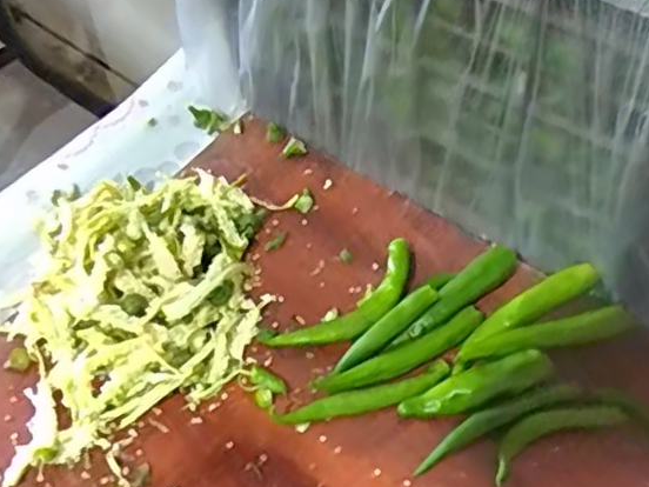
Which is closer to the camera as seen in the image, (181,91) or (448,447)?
(448,447)

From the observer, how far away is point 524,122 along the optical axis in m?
0.455

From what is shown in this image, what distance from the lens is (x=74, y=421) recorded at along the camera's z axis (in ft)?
1.716

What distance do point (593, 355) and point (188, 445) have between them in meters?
0.299

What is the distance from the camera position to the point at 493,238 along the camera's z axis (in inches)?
22.80

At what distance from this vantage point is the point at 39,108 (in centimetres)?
165.2

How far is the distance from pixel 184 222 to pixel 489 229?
0.250m

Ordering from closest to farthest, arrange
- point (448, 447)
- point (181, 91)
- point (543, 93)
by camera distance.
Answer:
point (543, 93) → point (448, 447) → point (181, 91)

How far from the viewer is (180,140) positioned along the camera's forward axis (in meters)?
0.691

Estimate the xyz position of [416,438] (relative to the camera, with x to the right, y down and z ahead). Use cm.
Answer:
(6.4, 13.6, 48.9)

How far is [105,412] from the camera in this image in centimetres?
52.1

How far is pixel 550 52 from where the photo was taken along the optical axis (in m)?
0.406

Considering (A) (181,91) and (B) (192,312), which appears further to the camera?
(A) (181,91)

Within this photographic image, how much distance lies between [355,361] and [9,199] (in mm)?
359

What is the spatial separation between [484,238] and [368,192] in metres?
0.112

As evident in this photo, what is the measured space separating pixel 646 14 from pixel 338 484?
34.6 cm

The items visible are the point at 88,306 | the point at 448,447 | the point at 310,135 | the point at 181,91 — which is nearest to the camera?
the point at 448,447

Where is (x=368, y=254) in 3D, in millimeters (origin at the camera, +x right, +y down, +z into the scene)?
(37, 9, 589)

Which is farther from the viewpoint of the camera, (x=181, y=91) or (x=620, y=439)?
(x=181, y=91)

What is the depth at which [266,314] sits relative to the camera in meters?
0.562

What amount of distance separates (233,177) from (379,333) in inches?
8.89

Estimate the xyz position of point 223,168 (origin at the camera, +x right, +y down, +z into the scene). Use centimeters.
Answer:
(-9.3, -6.9, 66.1)

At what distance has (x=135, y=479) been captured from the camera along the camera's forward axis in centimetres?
49.7
